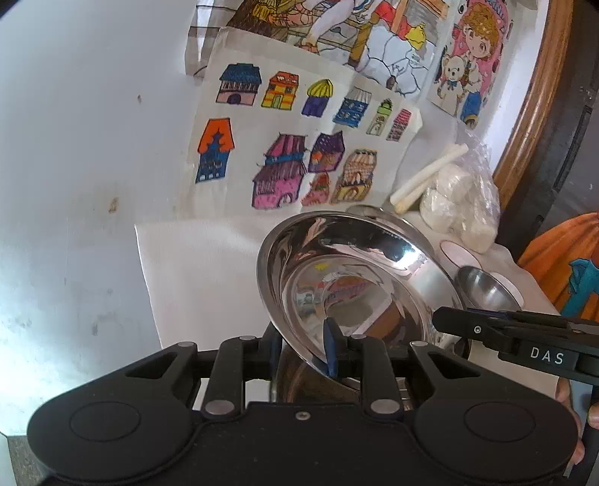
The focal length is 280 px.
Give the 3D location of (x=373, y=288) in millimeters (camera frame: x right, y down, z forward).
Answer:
(57, 35, 210)

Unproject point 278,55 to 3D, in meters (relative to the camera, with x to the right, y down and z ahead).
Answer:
(-0.024, -0.207, 0.262)

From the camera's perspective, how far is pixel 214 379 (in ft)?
0.227

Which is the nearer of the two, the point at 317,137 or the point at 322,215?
the point at 322,215

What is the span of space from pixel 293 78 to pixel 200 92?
10.8 cm

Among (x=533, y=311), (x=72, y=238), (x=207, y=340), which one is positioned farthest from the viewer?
(x=533, y=311)

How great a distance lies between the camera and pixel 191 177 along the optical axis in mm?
303

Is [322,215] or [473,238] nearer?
[322,215]

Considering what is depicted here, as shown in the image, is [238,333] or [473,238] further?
[473,238]

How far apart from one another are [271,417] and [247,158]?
314 mm

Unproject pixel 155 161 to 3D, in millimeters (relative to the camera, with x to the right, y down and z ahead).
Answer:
(-154, -90, 268)

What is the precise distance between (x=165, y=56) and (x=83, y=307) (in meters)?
0.343

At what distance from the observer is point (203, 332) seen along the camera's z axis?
0.710 feet

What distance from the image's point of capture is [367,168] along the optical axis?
0.451 meters

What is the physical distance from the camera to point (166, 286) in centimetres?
24.2

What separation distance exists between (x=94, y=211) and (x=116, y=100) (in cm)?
12.6

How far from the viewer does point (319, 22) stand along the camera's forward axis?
0.253m

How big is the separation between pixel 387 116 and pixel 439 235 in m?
0.276

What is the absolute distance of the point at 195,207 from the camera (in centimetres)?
32.9

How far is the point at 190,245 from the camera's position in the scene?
0.966ft

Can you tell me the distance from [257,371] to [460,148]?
60.9 centimetres

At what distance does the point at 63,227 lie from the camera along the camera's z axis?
0.239 meters

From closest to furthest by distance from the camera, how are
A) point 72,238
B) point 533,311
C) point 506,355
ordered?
point 506,355
point 72,238
point 533,311
